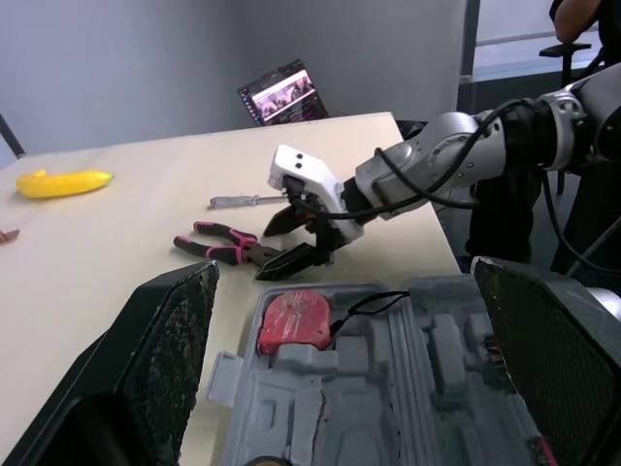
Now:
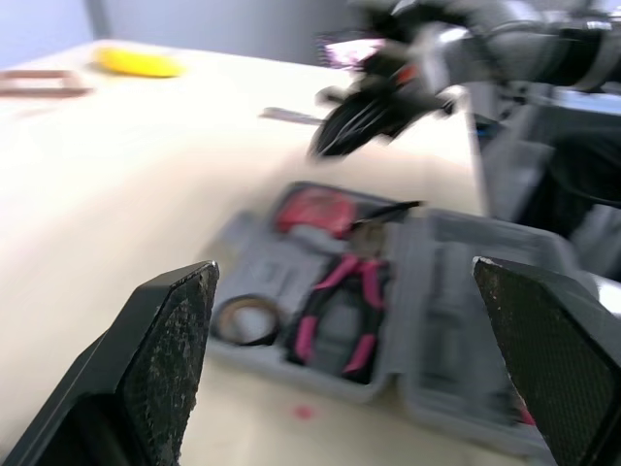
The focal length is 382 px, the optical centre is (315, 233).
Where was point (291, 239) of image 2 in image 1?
[280, 363]
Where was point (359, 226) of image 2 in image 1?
[342, 325]
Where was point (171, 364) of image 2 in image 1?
on the gripper
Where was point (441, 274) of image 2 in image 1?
[438, 360]
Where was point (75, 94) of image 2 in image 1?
[2, 242]
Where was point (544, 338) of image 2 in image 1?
on the gripper
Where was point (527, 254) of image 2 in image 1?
hidden
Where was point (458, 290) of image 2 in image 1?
[460, 374]
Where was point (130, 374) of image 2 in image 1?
on the gripper
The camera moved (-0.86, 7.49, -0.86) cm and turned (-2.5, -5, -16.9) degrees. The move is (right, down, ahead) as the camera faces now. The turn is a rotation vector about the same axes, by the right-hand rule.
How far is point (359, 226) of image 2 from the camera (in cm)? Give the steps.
Same point in image 1: (342, 325)
Lens distortion: small
Without the rotation = (342, 325) rotated by (2.5, 5, 16.9) degrees = (349, 317)
Disparity in y = 317 - 226 = 91 px
Pixels from centre = 317 - 233 = 84 px
Depth = (focal length * move down - pixels from centre * move ahead) / disparity = (382 * 7.49 - 84 * (-0.86)) / 91 = (2861.18 - (-72.24)) / 91 = 2933.42 / 91 = 32.2 cm
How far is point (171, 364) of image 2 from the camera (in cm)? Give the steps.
Same point in image 1: it moves with the camera, so can't triangulate
Depth by eye: about 6.9 cm
